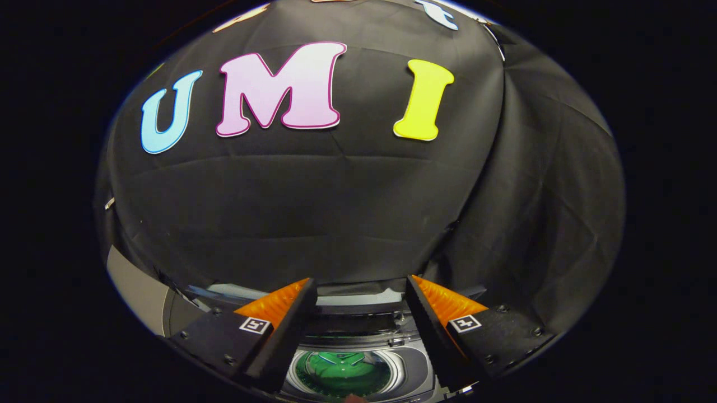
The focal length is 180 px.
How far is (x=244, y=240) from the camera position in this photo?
1.926ft

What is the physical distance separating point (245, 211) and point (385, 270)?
68.4 cm

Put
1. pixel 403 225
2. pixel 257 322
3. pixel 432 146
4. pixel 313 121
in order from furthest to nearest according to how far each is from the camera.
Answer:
pixel 403 225, pixel 432 146, pixel 313 121, pixel 257 322

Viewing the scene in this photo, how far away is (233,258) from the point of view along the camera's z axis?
0.629 m

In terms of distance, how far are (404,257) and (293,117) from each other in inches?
30.65

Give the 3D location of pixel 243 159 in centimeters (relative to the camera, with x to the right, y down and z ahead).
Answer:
(-33.9, -16.3, 42.6)

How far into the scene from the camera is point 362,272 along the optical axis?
0.830 metres

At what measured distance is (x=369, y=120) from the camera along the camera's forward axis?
43.6 centimetres

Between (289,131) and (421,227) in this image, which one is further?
(421,227)

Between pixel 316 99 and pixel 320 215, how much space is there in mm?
402

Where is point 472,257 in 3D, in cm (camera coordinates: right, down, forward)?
(46.2, 23.2, 64.7)

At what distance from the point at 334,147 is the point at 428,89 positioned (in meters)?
0.340

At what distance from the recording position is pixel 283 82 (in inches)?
12.67

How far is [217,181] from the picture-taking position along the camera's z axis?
17.24 inches

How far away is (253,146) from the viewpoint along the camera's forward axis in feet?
1.357

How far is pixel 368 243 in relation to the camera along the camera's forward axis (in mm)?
710

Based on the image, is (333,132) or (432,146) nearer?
(333,132)

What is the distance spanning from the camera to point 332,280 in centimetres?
82.4

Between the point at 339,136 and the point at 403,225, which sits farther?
the point at 403,225

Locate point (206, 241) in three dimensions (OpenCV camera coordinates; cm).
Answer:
(-65.2, 15.7, 55.1)

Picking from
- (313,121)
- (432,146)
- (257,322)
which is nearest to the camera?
(257,322)

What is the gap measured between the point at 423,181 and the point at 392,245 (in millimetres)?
335

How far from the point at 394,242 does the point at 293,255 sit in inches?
16.28
